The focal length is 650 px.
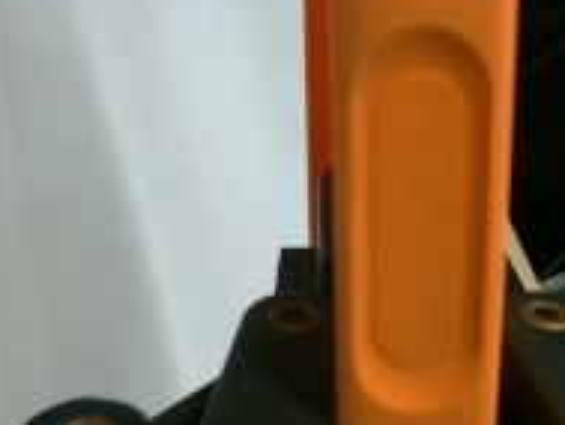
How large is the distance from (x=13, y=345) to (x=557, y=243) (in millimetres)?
1901

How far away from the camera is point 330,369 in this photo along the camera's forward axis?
67 mm

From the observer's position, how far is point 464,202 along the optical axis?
4.9cm

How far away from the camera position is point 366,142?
48mm

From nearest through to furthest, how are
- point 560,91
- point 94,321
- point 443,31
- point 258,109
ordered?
point 443,31, point 94,321, point 258,109, point 560,91

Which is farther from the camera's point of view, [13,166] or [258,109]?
[258,109]

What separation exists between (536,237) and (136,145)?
188.4 cm

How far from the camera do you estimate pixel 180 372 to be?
0.690 feet

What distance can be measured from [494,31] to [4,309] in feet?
0.542

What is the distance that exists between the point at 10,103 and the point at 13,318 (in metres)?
0.070

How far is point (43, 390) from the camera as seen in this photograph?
17.6cm

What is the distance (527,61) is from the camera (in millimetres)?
2004

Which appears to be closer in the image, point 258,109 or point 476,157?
point 476,157

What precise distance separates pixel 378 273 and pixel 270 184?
23.9 centimetres

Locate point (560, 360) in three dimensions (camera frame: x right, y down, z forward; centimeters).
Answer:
(2.7, 1.4, 6.3)

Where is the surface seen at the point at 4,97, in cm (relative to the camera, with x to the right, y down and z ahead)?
(-8.7, -3.6, 20.8)

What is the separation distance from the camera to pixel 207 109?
0.281 metres

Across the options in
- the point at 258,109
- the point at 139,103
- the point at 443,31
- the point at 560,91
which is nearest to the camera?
the point at 443,31

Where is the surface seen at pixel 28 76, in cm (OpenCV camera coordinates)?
(-8.3, -4.5, 21.8)

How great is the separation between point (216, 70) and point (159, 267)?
0.373 feet

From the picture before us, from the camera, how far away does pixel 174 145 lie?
25.5cm

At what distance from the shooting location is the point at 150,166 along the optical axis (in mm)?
242
